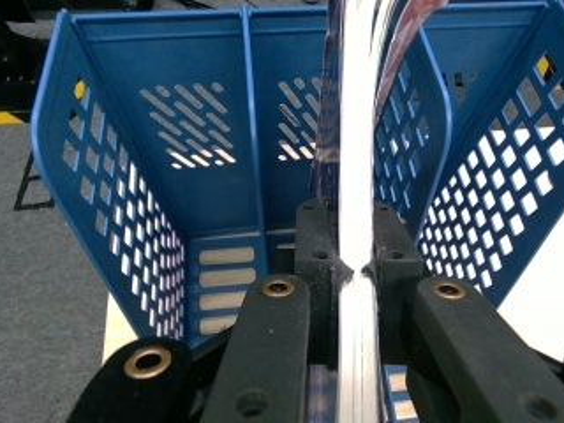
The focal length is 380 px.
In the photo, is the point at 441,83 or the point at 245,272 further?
the point at 245,272

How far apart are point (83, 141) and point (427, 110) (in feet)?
0.54

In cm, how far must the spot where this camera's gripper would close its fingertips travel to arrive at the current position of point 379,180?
15.8

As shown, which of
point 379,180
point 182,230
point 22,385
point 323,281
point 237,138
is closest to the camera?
point 323,281

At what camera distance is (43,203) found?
1.17 metres

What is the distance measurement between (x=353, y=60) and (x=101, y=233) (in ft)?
0.54

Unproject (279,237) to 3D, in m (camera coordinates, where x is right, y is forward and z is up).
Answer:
(-0.002, 0.424, -0.028)

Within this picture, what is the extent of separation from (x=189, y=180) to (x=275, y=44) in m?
0.15

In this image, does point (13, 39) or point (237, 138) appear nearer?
point (237, 138)

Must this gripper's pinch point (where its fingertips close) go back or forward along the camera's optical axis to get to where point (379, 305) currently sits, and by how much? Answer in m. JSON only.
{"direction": "back", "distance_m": 0.033}

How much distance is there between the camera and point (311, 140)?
28.9 cm

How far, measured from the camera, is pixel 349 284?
79mm

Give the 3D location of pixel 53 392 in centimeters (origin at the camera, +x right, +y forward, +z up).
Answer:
(-53.5, 93.5, -42.6)

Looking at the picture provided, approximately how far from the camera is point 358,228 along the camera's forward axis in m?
0.08

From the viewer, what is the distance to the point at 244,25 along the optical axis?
6.90 inches

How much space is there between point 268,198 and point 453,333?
1.003 ft

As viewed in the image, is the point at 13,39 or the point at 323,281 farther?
the point at 13,39

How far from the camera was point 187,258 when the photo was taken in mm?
403

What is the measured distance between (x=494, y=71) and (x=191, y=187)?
0.24 metres

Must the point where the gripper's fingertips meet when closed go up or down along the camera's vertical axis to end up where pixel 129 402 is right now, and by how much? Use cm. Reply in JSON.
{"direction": "down", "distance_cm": 1.9}

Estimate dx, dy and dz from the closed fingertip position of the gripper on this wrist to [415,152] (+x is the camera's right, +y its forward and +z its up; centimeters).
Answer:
(5.2, 8.5, 3.9)

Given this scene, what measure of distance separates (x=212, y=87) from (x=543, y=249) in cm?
40.8

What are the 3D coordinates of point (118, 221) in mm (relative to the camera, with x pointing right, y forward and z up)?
(-94, 229, -6)

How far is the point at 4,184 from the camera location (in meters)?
1.20

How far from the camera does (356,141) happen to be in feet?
0.28

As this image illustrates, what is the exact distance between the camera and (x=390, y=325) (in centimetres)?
8.0

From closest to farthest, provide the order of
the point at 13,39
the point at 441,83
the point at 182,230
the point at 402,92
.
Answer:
the point at 441,83 → the point at 402,92 → the point at 182,230 → the point at 13,39
